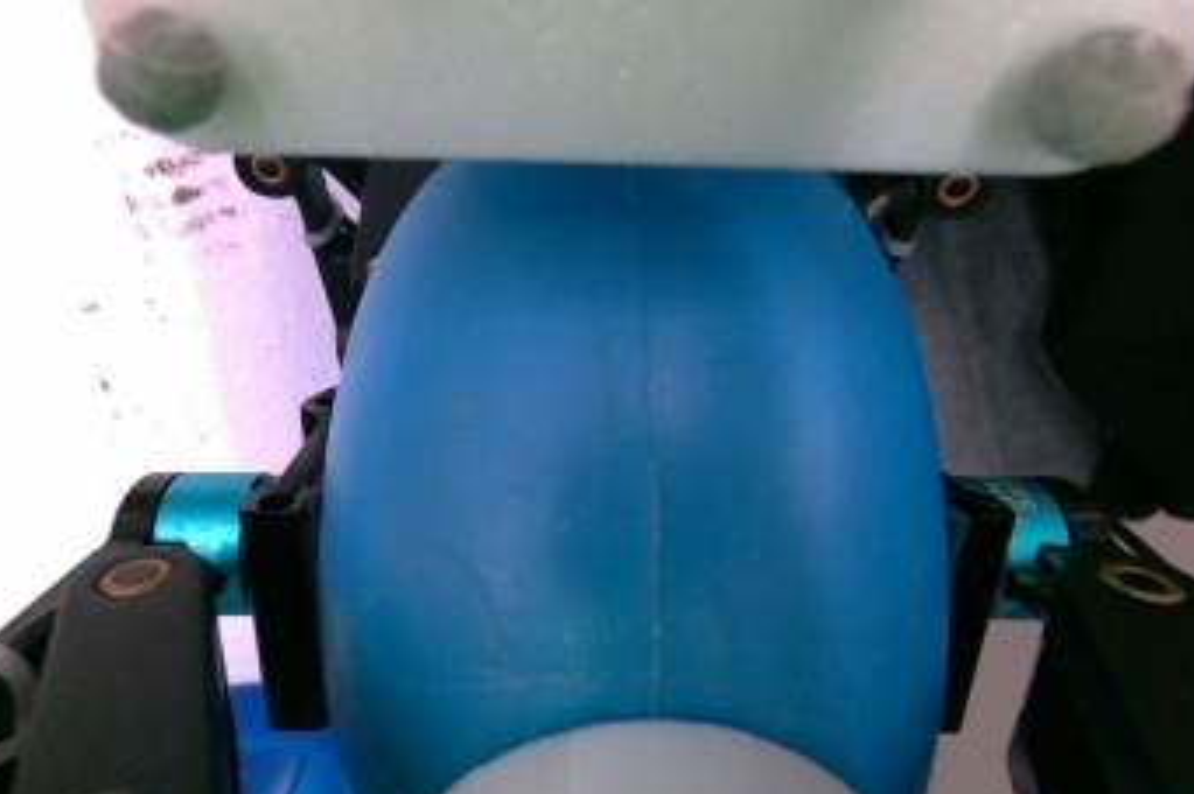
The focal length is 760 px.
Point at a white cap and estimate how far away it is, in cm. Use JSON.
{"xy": [646, 788], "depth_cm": 5.5}
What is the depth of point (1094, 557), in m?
0.076
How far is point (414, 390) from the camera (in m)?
0.070
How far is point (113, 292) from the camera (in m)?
0.293
